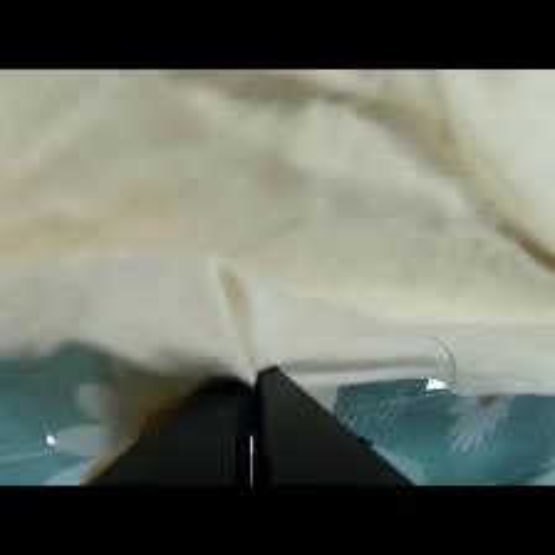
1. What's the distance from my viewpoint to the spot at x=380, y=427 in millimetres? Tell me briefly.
405 mm, roughly.
